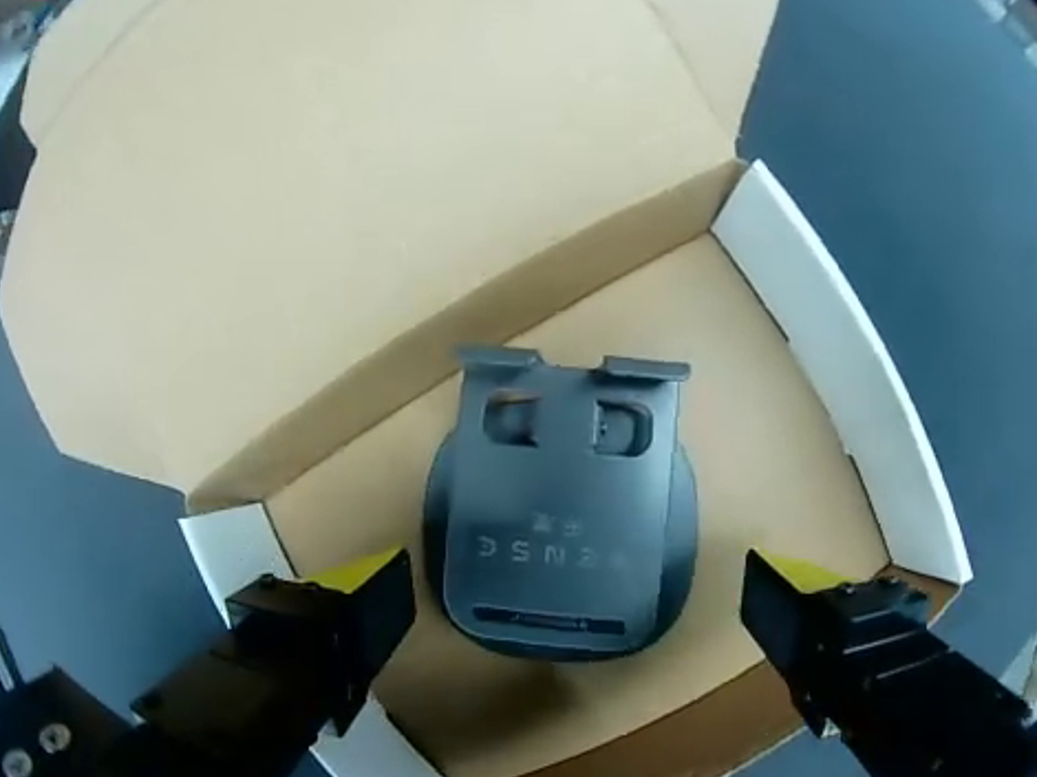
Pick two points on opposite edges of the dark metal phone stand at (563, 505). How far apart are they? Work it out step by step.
Physical size ≈ 8.7 cm
Opposite edges: (424, 505), (696, 505)
Size in the image = 696 - 424 = 272 px
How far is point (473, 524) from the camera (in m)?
0.120
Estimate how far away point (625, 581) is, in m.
0.117
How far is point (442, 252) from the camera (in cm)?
10.5
